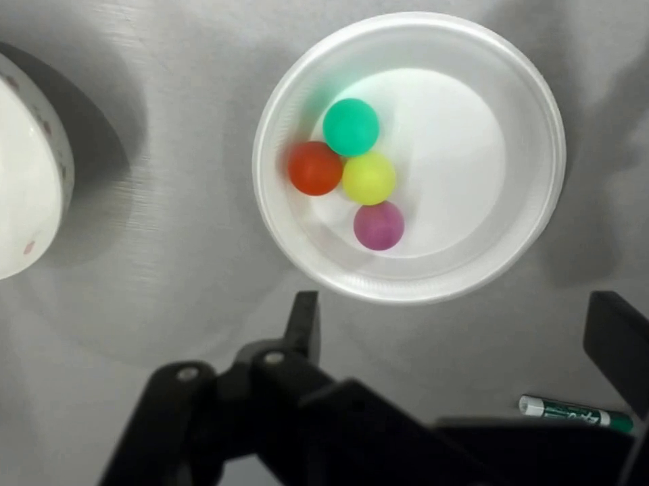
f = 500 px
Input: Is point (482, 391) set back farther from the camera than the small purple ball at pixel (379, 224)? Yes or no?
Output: yes
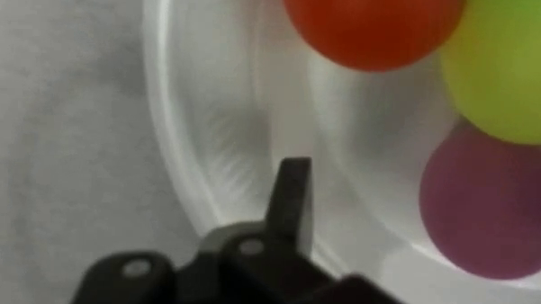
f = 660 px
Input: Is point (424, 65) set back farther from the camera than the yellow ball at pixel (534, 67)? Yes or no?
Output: yes
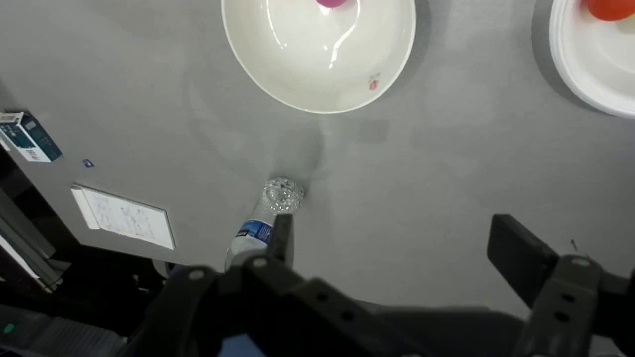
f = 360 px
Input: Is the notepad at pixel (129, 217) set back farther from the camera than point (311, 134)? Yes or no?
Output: yes
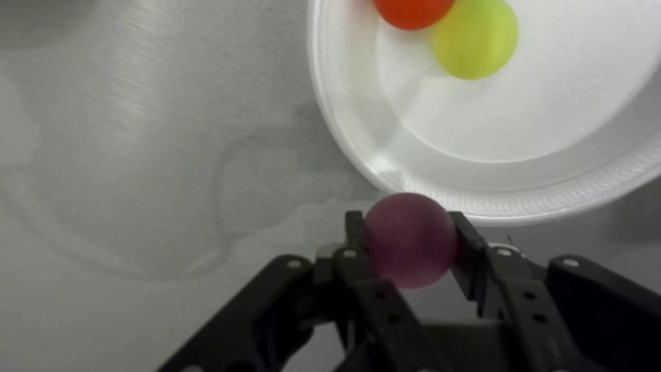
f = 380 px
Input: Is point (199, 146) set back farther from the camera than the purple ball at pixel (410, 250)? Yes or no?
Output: yes
